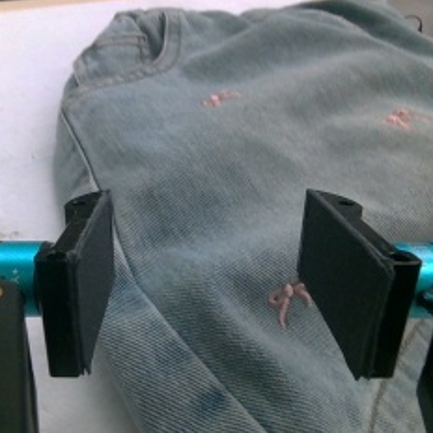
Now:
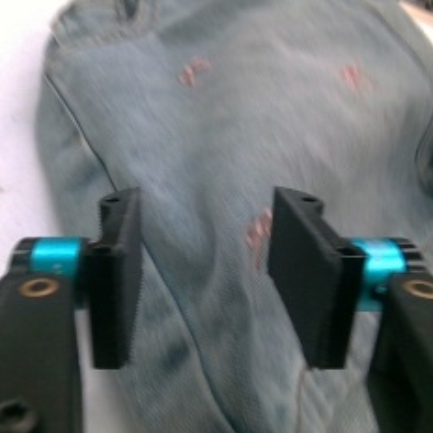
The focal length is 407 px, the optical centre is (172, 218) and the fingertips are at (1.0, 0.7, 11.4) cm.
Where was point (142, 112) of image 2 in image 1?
[159, 141]
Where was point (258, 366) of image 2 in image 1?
out of view
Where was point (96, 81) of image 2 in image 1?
[110, 120]
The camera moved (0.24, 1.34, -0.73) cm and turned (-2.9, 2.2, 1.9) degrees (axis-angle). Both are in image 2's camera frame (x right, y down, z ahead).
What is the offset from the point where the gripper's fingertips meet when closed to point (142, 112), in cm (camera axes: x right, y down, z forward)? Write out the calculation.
In image 1: (159, 141)
Lens distortion: small
Corrected for the turn = (159, 141) rotated by (2.9, -2.2, -1.9) degrees = (140, 120)
Parallax in y = 120 − 112 = 8 px, too small to triangulate
Depth ≈ 19.7 cm
Right of the camera = (x − centre x) × depth ÷ focal length = (142 − 172) × 19.7 ÷ 407 = -1.5 cm
Down from the camera = (y − centre y) × depth ÷ focal length = (112 − 218) × 19.7 ÷ 407 = -5.1 cm
From the fingertips = (right, down, depth) − fingertips = (-1.5, -5.1, 19.7) − (1.0, 0.7, 11.4) = (-2.5, -5.8, 8.3) cm
Is that point where the fingertips would close? no
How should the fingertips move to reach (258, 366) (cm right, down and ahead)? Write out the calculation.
In image 1: out of view, so can't triangulate
Depth ≈ 12.3 cm
Right of the camera = (x − centre x) × depth ÷ focal length = (258 − 172) × 12.3 ÷ 407 = 2.6 cm
Down from the camera = (y − centre y) × depth ÷ focal length = (366 − 218) × 12.3 ÷ 407 = 4.5 cm
From the fingertips = (right, down, depth) − fingertips = (2.6, 4.5, 12.3) − (1.0, 0.7, 11.4) = (1.6, 3.8, 0.9) cm
Is that point where the fingertips would close? no
